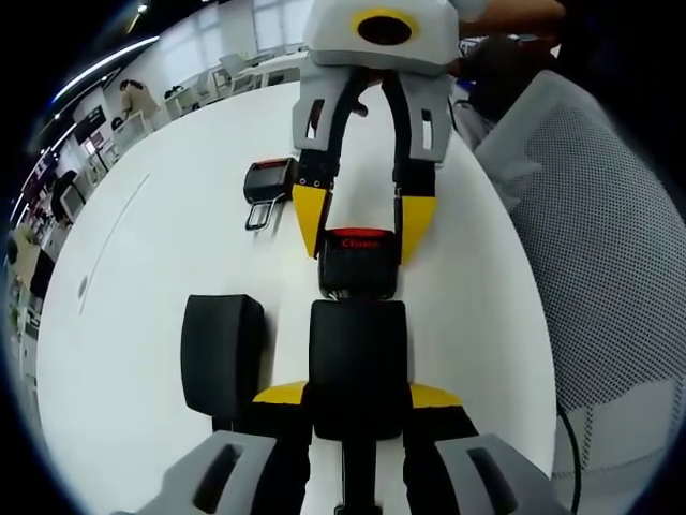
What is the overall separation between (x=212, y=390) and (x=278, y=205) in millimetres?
162

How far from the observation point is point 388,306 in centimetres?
11.7

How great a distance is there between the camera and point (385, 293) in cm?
14.1

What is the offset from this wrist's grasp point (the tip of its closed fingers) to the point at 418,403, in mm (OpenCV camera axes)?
(24, -5, -35)

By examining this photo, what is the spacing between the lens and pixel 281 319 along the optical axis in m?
0.14

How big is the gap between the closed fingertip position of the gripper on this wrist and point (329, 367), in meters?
0.02

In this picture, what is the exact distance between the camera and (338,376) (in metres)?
0.10

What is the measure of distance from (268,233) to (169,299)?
110 mm

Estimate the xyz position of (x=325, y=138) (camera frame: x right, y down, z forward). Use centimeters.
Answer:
(-1.7, -8.3, 12.2)

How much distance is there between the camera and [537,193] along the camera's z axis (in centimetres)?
17.8

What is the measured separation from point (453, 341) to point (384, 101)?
0.42 meters

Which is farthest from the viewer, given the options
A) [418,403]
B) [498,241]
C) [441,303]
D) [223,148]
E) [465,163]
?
[223,148]

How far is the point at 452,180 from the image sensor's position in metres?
0.21

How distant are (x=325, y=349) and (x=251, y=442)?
59mm

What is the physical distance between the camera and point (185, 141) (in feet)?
1.05

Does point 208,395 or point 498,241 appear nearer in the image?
point 208,395

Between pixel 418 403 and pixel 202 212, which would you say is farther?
pixel 202 212

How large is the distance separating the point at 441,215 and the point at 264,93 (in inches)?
22.58

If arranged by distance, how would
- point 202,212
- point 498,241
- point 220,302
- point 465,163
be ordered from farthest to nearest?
point 465,163, point 202,212, point 498,241, point 220,302

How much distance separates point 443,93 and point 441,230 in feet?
0.36

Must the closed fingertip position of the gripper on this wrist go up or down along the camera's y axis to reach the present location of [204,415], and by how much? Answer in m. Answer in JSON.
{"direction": "down", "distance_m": 0.039}

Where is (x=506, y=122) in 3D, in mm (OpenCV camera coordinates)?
(200, -197, 194)

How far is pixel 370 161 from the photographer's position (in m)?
0.23

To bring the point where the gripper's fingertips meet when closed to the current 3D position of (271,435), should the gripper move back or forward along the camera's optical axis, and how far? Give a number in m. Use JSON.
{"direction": "back", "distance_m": 0.056}

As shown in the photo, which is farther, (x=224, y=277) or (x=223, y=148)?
(x=223, y=148)

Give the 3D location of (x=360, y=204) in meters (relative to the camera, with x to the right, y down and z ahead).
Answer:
(0.007, -0.062, 0.193)

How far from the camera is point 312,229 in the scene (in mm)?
144
